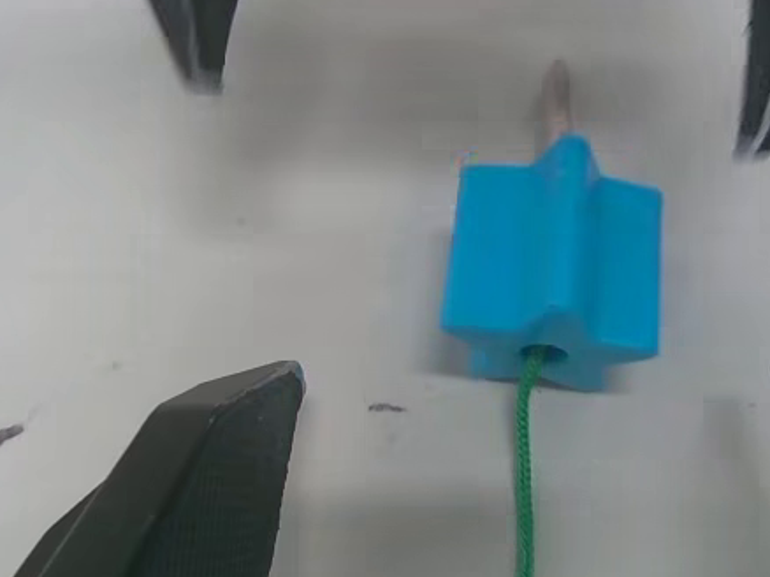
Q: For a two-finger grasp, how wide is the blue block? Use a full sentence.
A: A gripper closing on the blue block needs an opening of about 2.9 centimeters.
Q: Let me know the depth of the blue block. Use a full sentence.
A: The camera sees the blue block at a depth of 8.9 centimeters.
